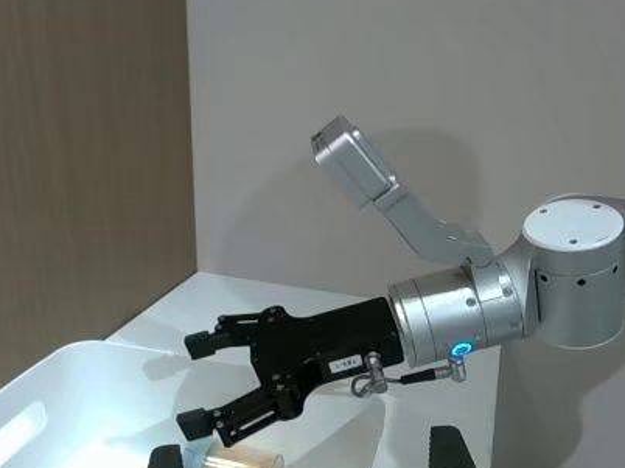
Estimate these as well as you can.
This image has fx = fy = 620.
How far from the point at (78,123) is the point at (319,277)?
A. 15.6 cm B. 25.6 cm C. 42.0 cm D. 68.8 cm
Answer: C
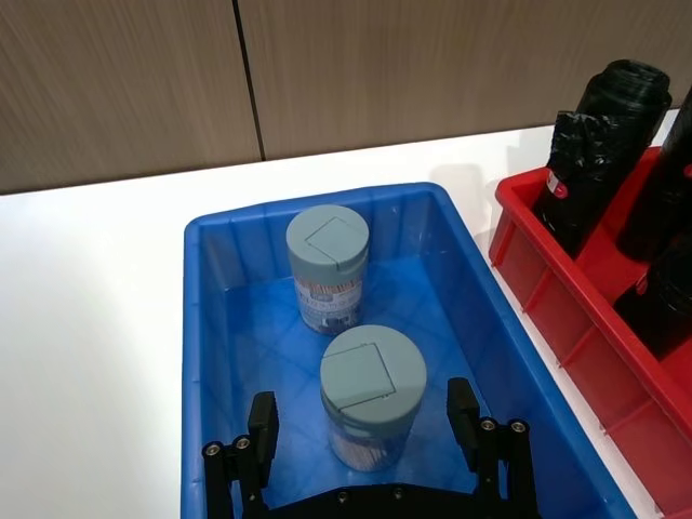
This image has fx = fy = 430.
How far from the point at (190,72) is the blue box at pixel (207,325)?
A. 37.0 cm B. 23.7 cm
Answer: B
